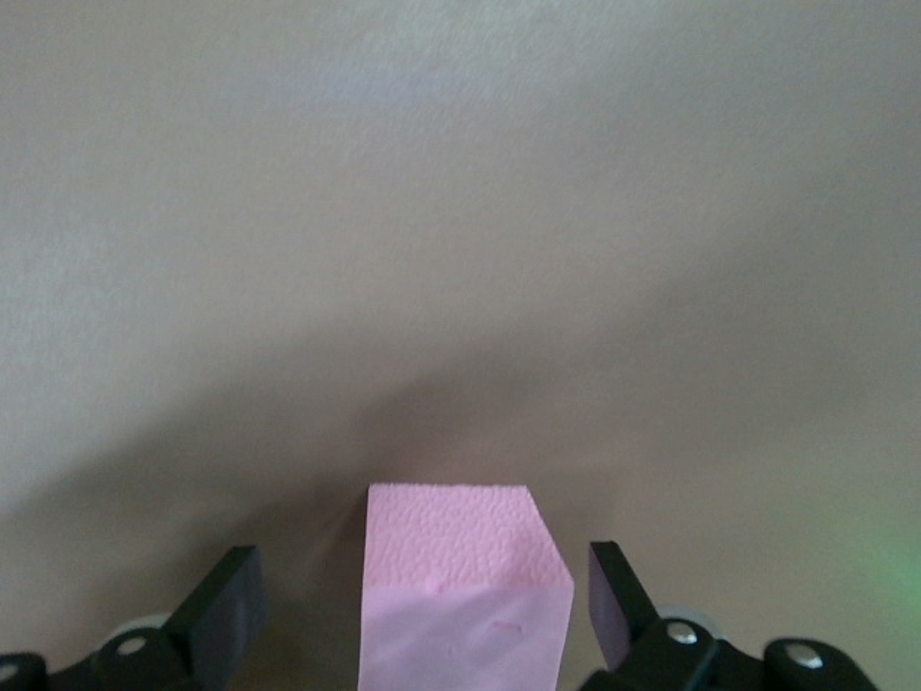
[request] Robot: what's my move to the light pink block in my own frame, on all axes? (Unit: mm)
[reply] Estimate: 12 millimeters to the right, 6 millimeters down and 8 millimeters back.
